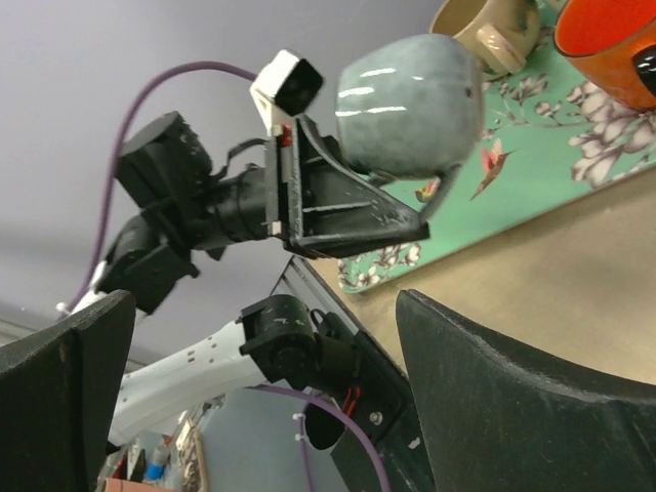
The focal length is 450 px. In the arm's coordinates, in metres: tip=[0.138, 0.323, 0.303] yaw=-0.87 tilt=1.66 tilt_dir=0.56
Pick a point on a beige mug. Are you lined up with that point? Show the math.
Beige mug: at (495, 26)
Where the gripper would land if lowered vertically: right of the picture
Gap right in the picture ~ 0.112 m (as if seen from straight overhead; perspective puts the point's pixel left of the landing spot)
Gap up in the picture ~ 0.379 m
Picture right, in the arm's axes = (cos(yaw), sin(yaw)) = (cos(-0.87), sin(-0.87)) = (0.645, -0.764)
Picture up, in the arm's axes = (-sin(yaw), cos(yaw)) = (0.764, 0.645)
Move = gap right * picture right + gap up * picture up = 0.112 * (0.645, -0.764) + 0.379 * (0.764, 0.645) = (0.362, 0.159) m
New position = tip + move = (0.138, 0.323) + (0.362, 0.159) = (0.500, 0.482) m
Length of the move = sqrt(0.362**2 + 0.159**2) = 0.395 m
Lined up (within 0.02 m)? 0.395 >= 0.02, so no
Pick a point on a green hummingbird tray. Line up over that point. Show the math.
Green hummingbird tray: at (567, 142)
Where the gripper would land if lowered vertically: right of the picture
Gap right in the picture ~ 0.078 m (as if seen from straight overhead; perspective puts the point's pixel left of the landing spot)
Gap up in the picture ~ 0.266 m
Picture right, in the arm's axes = (cos(yaw), sin(yaw)) = (cos(-0.87), sin(-0.87)) = (0.645, -0.764)
Picture up, in the arm's axes = (-sin(yaw), cos(yaw)) = (0.764, 0.645)
Move = gap right * picture right + gap up * picture up = 0.078 * (0.645, -0.764) + 0.266 * (0.764, 0.645) = (0.254, 0.112) m
New position = tip + move = (0.138, 0.323) + (0.254, 0.112) = (0.392, 0.435) m
Length of the move = sqrt(0.254**2 + 0.112**2) = 0.278 m
Lined up already (within 0.02 m)? 0.278 >= 0.02, so no
